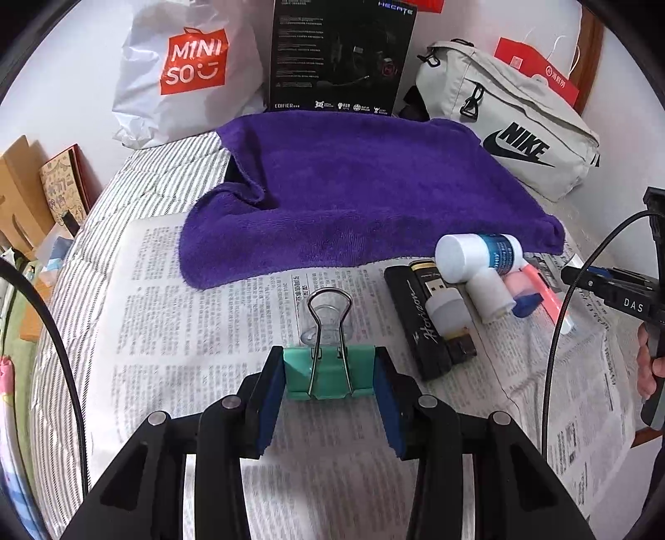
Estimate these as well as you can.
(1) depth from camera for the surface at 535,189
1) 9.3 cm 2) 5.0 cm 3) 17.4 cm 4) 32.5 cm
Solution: 4
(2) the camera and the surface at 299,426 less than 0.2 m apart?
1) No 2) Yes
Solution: 2
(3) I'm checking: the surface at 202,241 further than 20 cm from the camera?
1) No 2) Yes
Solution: 1
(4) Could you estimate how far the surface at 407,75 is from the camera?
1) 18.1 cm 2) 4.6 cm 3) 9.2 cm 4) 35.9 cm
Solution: 4
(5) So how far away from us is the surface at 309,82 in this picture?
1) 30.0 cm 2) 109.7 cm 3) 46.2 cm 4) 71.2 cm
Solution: 1
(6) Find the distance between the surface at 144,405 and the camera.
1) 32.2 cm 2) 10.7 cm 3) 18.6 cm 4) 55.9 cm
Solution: 2
